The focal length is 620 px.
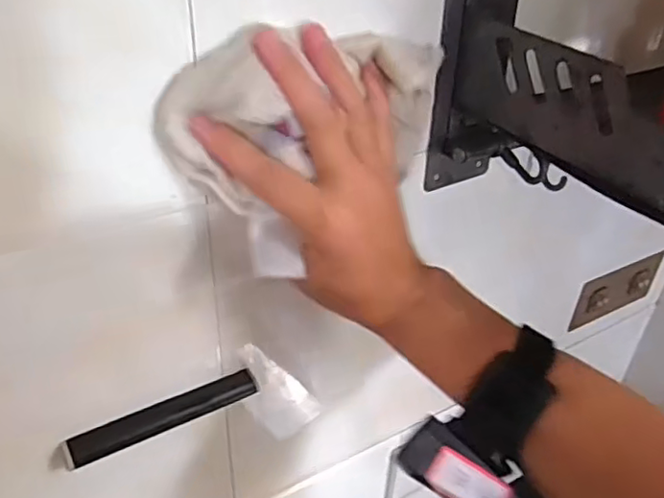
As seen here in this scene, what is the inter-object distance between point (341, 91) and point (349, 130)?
0.020 meters

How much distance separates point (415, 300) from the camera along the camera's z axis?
1.147ft

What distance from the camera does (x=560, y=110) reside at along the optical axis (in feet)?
1.100

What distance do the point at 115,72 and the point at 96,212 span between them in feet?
0.236

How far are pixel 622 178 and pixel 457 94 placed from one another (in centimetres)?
12.8

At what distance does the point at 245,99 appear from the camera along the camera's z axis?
0.984 ft

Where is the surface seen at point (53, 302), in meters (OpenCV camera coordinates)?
(-0.149, 0.029, 0.335)

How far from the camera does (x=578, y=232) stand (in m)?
0.610

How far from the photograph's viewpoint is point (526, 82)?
351mm

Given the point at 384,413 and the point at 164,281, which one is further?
the point at 384,413

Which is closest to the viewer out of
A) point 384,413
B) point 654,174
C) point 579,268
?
point 654,174

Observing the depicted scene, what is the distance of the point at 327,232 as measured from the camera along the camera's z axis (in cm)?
32.0

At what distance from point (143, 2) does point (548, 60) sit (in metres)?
0.207

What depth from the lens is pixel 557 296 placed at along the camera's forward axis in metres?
0.650

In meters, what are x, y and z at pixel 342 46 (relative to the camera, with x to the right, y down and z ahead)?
(0.006, -0.108, 0.337)

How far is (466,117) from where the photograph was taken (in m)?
0.404

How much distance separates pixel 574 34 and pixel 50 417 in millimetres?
424

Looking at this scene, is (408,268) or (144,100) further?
(408,268)

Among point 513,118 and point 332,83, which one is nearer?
point 332,83

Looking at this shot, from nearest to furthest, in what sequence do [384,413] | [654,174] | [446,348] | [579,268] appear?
1. [654,174]
2. [446,348]
3. [384,413]
4. [579,268]

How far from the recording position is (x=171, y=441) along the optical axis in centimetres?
43.3

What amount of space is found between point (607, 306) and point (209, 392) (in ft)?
1.561

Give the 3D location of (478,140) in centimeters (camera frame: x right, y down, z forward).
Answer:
(9.9, -7.3, 41.8)
